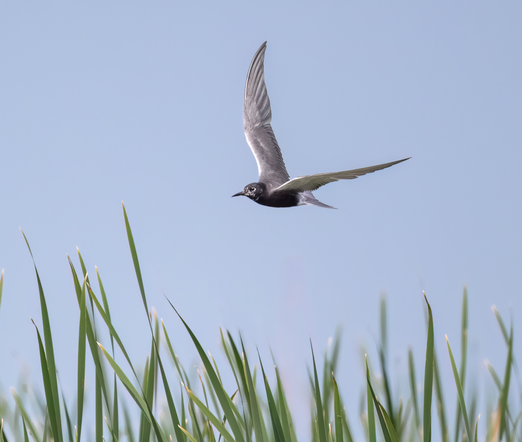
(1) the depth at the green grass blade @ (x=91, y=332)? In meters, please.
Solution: I'd say 1.53m.
